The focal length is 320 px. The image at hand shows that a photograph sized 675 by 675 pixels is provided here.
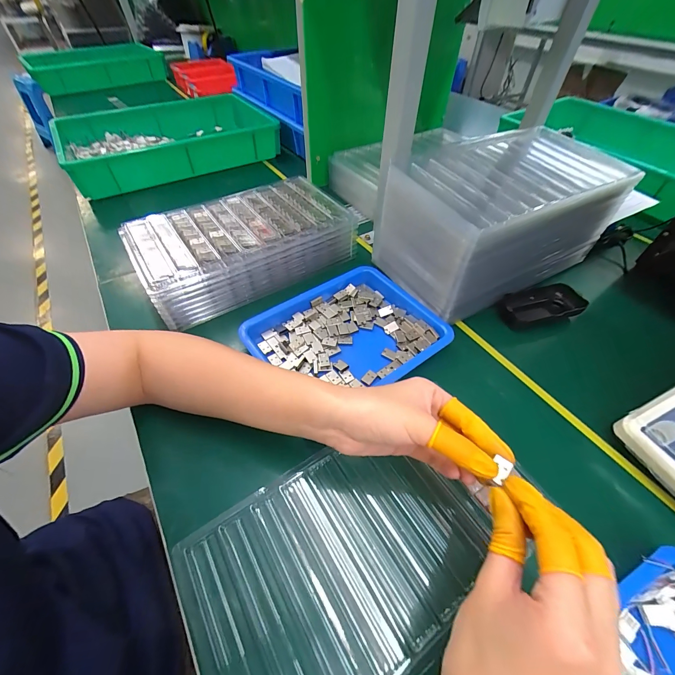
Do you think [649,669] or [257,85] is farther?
[257,85]

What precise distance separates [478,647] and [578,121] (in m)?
0.963

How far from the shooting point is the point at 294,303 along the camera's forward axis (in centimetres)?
42.0

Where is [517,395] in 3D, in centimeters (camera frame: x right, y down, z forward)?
(19.8, 6.3, 35.0)

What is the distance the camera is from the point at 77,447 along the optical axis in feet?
3.878

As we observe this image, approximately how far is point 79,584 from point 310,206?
20.91 inches

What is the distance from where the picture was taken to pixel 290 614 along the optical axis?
9.58 inches

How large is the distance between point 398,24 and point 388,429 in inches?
17.22

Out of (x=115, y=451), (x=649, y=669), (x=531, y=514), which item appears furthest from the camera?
(x=115, y=451)

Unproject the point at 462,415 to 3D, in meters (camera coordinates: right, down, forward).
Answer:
(0.097, 0.061, 0.248)

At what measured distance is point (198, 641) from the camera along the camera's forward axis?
0.769 feet

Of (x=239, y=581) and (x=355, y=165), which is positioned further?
(x=355, y=165)

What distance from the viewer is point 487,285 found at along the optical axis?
1.267 ft

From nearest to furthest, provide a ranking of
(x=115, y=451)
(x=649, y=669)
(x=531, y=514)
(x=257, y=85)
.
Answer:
(x=531, y=514)
(x=649, y=669)
(x=257, y=85)
(x=115, y=451)

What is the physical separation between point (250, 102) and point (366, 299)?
2.796 ft

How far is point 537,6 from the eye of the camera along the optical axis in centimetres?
42.9

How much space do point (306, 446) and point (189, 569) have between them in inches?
5.19

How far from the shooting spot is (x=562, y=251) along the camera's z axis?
1.430 ft

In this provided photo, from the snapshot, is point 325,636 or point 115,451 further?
point 115,451

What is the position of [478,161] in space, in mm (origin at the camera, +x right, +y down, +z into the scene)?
(189, -236, 429)

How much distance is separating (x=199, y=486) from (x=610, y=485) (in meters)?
0.402

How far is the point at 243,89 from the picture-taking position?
94.9 centimetres

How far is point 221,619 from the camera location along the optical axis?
0.792ft
